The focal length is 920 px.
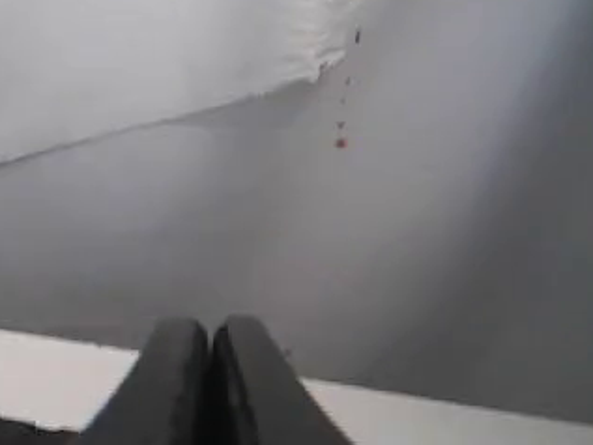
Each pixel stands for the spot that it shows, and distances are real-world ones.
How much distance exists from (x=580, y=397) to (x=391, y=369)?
21.2 cm

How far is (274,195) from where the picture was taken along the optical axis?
1008 millimetres

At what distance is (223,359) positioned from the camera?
0.341ft

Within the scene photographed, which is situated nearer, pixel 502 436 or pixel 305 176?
pixel 502 436

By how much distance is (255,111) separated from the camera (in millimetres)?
982

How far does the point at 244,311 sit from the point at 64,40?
359 millimetres

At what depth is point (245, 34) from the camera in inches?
37.51

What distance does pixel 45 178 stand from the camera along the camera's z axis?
0.986 metres

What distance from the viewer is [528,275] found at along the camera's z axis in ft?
3.434

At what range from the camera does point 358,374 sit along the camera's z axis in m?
1.068

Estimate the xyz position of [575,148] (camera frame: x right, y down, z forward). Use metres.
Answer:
(0.291, -0.079, 1.011)

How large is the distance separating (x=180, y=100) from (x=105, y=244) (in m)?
0.183

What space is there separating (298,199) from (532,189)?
0.248 meters

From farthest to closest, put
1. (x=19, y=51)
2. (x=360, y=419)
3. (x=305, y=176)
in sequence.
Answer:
(x=305, y=176) → (x=19, y=51) → (x=360, y=419)

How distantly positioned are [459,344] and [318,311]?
0.526 ft

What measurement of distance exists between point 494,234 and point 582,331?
0.493ft

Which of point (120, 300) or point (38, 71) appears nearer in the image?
point (38, 71)

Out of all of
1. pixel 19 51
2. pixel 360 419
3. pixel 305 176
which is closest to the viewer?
pixel 360 419

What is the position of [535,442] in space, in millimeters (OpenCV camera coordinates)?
(175, 162, 722)

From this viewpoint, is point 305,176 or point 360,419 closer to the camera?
point 360,419

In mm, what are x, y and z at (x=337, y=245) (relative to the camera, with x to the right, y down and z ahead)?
(45, 25, 1026)

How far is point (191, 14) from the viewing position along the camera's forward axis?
0.944 meters

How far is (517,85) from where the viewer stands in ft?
3.251
